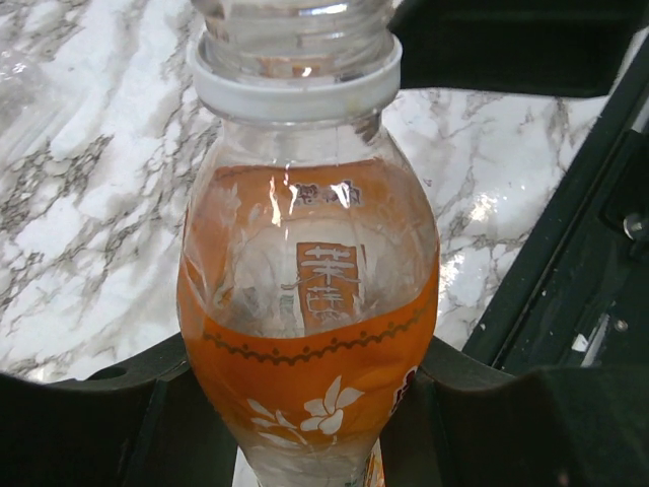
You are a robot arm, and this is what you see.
**Let me know the depth of the spot at 335,420. In millimeters, please. Return JSON.**
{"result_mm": 70}

**Between the spot at 206,130 and the spot at 370,349, how far is it, in millimeters? Return JSON.**
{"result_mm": 357}

**Please tell me whether the spot at 22,186 or the spot at 370,349 is farther from the camera. Return JSON.**
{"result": "spot at 22,186"}

**distance from camera to the spot at 53,275, in millimeters? Return JSON.**
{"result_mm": 339}

**Distance of the spot at 54,162 relative to the spot at 44,92, in millimeters? Return JSON.**
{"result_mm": 72}

**What is the depth value of the spot at 44,92, in millimeters? Return JSON.**
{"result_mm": 371}

